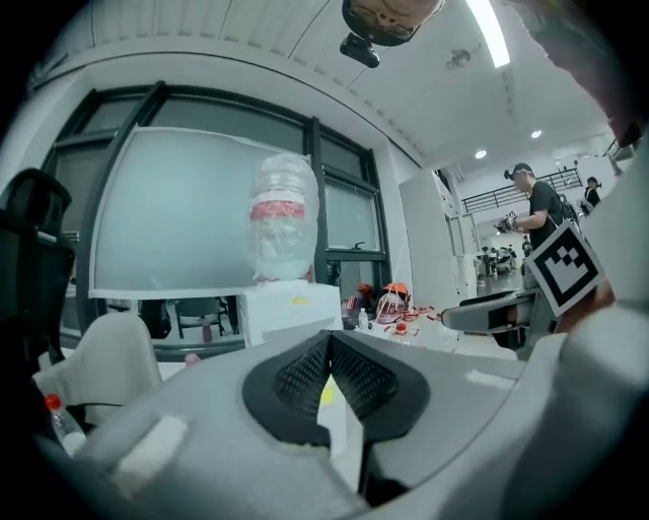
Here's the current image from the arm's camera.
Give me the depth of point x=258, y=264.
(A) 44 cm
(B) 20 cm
(A) 44 cm
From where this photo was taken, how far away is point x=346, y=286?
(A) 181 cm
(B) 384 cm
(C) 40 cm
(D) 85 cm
(A) 181 cm
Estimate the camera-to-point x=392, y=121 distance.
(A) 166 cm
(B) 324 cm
(A) 166 cm
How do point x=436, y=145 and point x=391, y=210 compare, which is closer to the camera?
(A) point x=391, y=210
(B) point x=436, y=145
(A) point x=391, y=210
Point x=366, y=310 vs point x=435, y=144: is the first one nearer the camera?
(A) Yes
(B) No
(A) Yes
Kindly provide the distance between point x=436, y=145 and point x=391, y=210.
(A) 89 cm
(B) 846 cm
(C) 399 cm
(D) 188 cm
(D) 188 cm
